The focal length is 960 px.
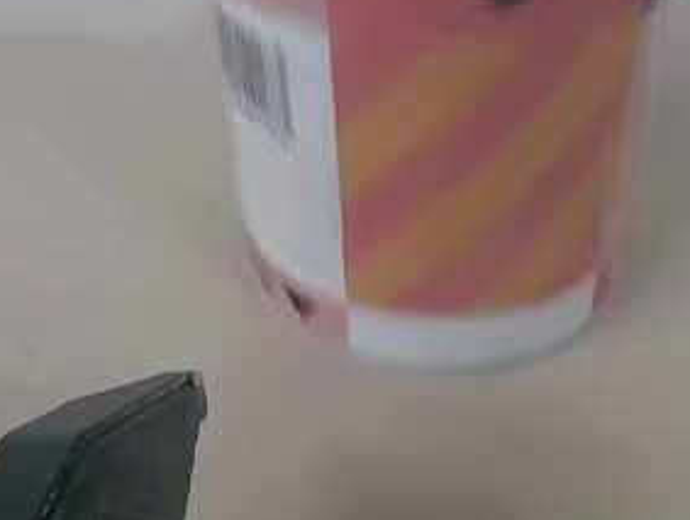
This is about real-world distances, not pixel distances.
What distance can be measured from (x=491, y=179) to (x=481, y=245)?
11mm

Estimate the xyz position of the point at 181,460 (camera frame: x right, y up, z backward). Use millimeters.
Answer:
(-16, -19, -94)

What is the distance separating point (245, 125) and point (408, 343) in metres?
0.04

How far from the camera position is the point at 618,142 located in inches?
5.63

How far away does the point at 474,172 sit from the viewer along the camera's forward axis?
134 millimetres

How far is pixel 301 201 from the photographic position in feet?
0.47

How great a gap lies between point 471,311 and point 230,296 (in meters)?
0.05

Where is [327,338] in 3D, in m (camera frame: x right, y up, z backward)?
(-0.003, -0.013, -0.157)

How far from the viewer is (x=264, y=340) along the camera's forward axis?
0.538 feet

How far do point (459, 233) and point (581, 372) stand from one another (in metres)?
0.04

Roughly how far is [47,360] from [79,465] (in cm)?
8.9

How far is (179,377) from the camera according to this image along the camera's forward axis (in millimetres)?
99

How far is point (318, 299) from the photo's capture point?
151 mm

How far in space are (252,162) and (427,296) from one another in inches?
1.28

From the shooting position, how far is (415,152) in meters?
0.13

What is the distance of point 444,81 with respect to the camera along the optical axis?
0.413 ft

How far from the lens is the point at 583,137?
137mm

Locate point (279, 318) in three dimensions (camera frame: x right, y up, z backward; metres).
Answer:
(-0.011, -0.010, -0.168)
